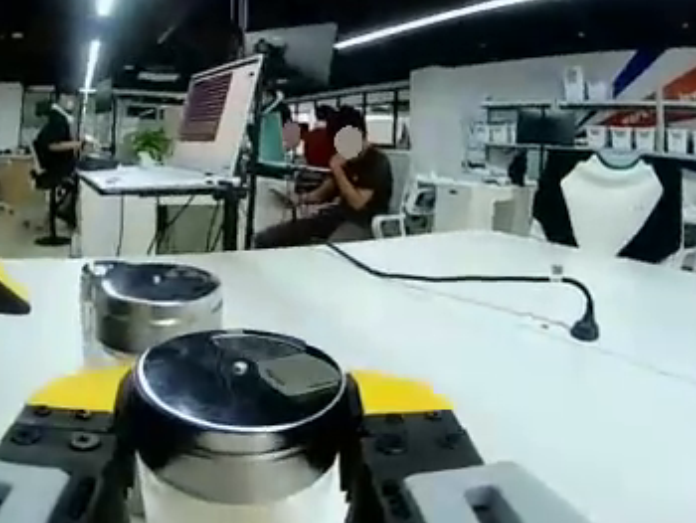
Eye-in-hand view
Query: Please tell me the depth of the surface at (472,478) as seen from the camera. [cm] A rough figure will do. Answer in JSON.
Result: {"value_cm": 6}
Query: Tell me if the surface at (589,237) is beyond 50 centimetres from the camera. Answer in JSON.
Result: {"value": true}
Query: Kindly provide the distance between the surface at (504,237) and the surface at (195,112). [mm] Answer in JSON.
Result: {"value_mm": 847}
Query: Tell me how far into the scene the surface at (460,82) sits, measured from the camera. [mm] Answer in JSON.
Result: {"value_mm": 5378}
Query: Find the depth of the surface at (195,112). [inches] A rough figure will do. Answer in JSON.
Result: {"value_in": 34}
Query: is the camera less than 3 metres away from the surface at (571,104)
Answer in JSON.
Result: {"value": false}
